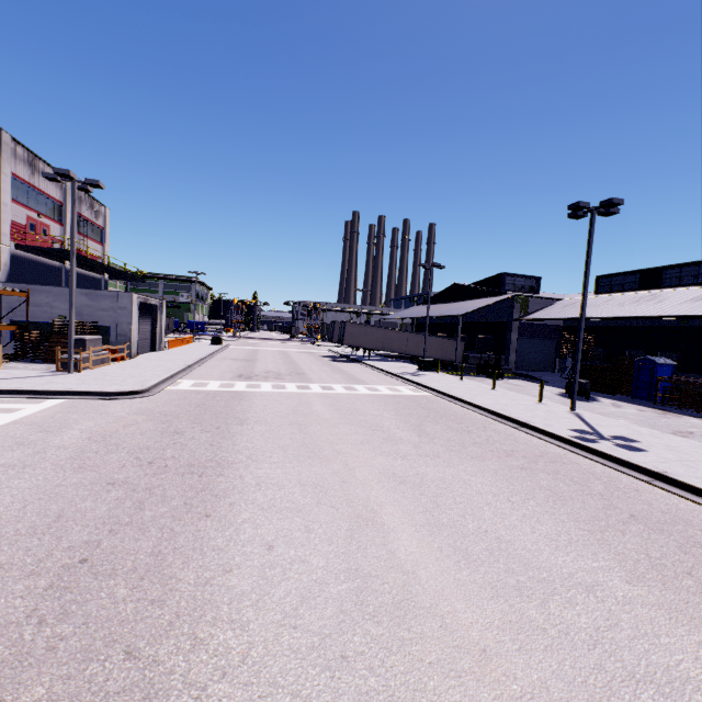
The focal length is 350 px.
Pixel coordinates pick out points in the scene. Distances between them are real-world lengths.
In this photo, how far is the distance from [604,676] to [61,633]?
585 centimetres

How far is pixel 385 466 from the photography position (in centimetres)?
917

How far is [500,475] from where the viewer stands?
9102mm

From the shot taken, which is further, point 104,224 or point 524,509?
point 104,224

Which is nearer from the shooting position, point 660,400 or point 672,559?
point 672,559

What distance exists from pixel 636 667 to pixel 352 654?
3136 millimetres

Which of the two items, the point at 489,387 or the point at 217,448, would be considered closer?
the point at 217,448

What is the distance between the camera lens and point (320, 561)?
5277 millimetres

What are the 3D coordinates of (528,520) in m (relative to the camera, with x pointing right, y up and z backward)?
(3.48, -3.33, -6.90)

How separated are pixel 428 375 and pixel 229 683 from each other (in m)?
26.2

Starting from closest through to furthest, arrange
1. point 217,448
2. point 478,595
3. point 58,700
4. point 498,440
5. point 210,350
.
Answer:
1. point 58,700
2. point 478,595
3. point 217,448
4. point 498,440
5. point 210,350

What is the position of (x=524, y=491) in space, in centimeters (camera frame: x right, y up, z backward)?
(406, -329, -820)

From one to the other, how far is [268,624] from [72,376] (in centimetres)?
1864

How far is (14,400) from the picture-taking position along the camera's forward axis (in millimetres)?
13195

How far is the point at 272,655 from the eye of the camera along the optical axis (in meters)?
3.72

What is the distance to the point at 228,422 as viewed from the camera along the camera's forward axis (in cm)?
1221

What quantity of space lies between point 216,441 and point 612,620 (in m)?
9.29

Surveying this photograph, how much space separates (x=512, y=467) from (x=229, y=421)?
916 cm

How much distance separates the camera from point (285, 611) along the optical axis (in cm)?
430

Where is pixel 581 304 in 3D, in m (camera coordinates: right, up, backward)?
(11.21, 2.26, -17.05)

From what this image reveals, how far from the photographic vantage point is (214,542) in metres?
5.55

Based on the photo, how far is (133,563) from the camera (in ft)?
16.3

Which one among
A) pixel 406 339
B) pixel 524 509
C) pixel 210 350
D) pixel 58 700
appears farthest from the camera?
pixel 406 339
